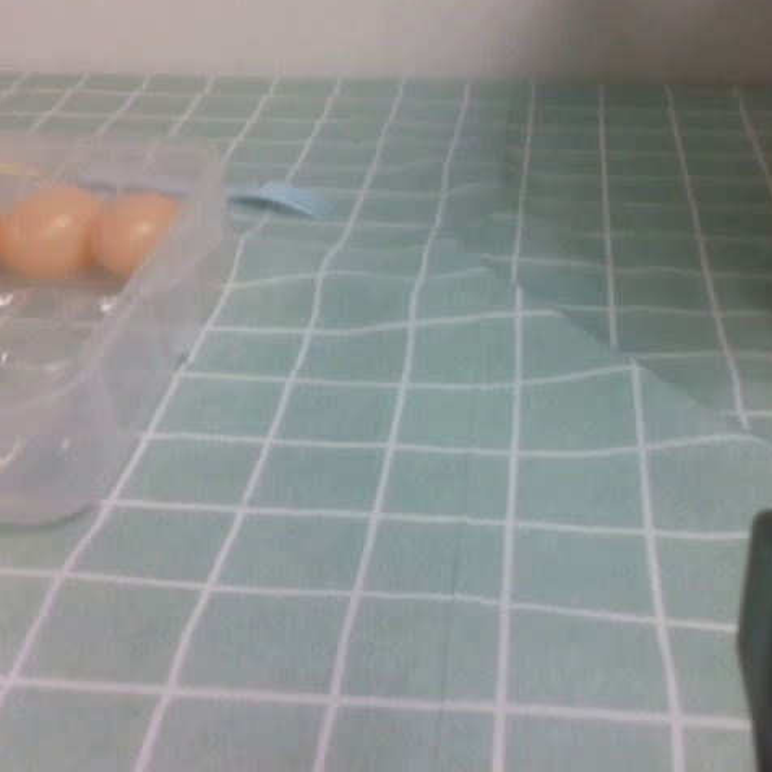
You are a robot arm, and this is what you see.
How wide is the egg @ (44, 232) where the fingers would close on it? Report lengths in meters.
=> Approx. 0.039 m
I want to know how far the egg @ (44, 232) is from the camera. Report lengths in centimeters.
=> Approx. 42.4 cm
